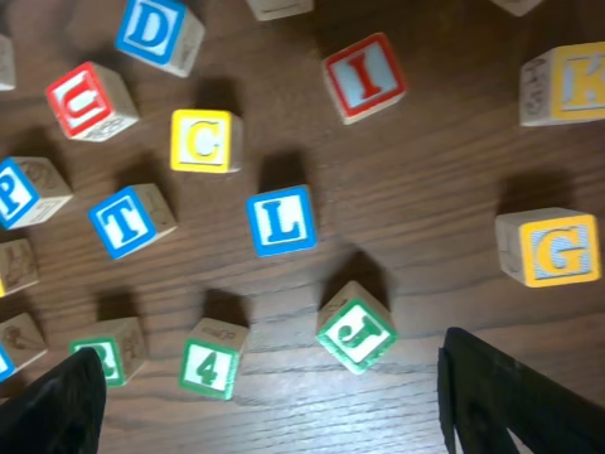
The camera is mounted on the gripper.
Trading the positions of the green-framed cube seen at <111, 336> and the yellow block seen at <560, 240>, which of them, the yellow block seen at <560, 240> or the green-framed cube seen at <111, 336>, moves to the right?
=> The green-framed cube
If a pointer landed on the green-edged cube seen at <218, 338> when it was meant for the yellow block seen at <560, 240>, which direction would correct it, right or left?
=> Right
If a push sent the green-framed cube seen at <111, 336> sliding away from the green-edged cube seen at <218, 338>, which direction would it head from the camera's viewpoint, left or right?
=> Left
